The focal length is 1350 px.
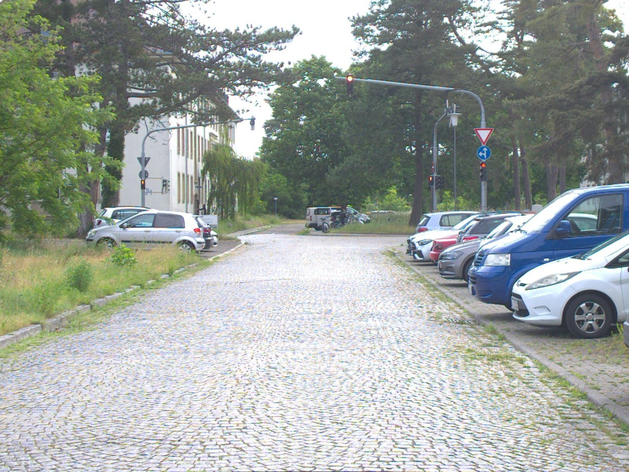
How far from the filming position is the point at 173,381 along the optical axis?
1211cm

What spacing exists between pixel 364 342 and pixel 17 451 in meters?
7.82

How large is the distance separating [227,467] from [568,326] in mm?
9489

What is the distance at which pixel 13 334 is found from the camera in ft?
54.3

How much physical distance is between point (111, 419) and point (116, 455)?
1.39 m

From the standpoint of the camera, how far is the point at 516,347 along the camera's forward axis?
16.1 metres

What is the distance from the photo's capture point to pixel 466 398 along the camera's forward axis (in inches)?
439

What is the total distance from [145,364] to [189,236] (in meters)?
28.9

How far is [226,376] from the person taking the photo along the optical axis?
487 inches

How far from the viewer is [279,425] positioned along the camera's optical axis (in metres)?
9.52

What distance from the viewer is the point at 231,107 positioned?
64.6 metres

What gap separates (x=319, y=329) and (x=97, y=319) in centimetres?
414

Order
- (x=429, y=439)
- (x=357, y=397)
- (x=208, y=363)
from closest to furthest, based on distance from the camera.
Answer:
(x=429, y=439), (x=357, y=397), (x=208, y=363)

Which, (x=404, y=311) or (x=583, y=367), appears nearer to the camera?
(x=583, y=367)

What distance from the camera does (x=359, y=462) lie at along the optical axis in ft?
27.0

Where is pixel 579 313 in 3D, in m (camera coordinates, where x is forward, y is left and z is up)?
(16.78, -3.30, -0.96)

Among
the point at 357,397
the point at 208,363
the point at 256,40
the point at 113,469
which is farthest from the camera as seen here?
the point at 256,40

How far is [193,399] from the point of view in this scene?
10848mm

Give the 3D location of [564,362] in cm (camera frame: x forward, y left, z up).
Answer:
(1431, -265, -133)

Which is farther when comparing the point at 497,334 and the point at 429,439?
the point at 497,334

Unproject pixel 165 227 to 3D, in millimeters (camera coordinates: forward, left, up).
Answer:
(42420, 4703, 248)

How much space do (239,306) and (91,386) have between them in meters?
9.28

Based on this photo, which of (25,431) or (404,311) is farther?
(404,311)
